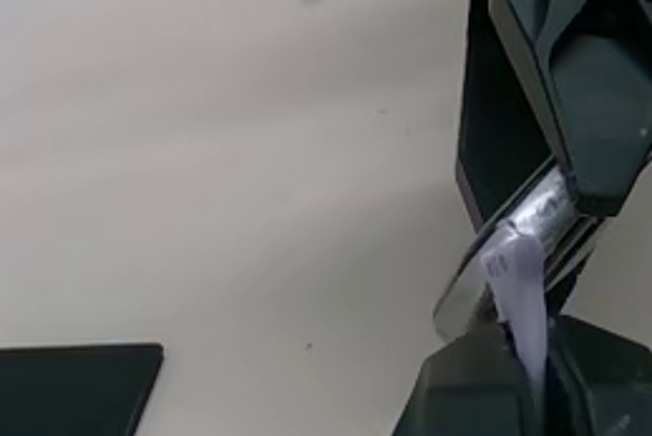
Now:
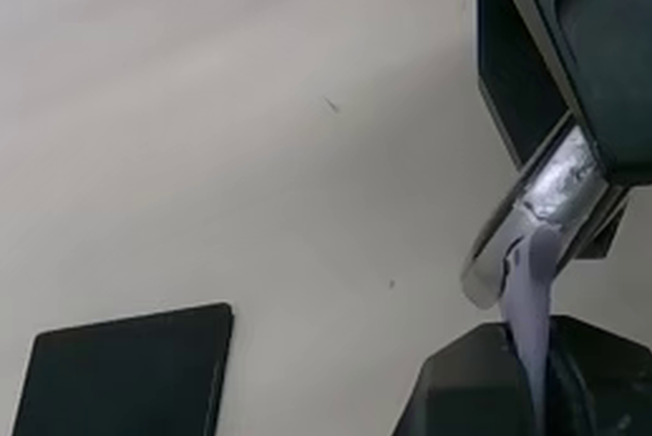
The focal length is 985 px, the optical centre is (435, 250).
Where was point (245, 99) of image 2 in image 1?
[210, 179]
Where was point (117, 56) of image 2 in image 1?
[102, 127]
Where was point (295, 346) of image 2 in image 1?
[215, 389]
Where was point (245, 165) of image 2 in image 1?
[199, 233]
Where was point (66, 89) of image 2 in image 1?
[50, 148]
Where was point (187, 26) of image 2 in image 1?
[170, 112]
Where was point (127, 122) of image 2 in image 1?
[100, 183]
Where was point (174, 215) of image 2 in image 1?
[128, 266]
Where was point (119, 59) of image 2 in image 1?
[104, 130]
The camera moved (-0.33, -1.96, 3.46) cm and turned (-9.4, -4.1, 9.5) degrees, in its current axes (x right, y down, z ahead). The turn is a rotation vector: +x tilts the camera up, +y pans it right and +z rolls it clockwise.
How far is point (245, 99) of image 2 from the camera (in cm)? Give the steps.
In image 1: (210, 179)
Lens distortion: small
Corrected for the turn = (210, 179) rotated by (9.4, 4.1, -9.5) degrees = (257, 49)
Disparity in y = 49 − 99 = -50 px
Pixels from centre = 49 − 250 = -201 px
Depth = (focal length × move down − pixels from centre × move ahead) ÷ disparity = (985 × (-1.96) − (-201) × 3.46) ÷ (-50) = (-1930.6 − (-695.46)) ÷ (-50) = -1235.14 ÷ (-50) = 24.7 cm
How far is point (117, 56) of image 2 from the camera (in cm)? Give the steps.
In image 1: (102, 127)
Lens distortion: small
Corrected for the turn = (102, 127) rotated by (9.4, 4.1, -9.5) degrees = (141, 16)
Disparity in y = 16 − 56 = -40 px
Pixels from centre = 16 − 250 = -234 px
Depth = (focal length × move down − pixels from centre × move ahead) ÷ disparity = (985 × (-1.96) − (-234) × 3.46) ÷ (-40) = (-1930.6 − (-809.64)) ÷ (-40) = -1120.96 ÷ (-40) = 28.0 cm
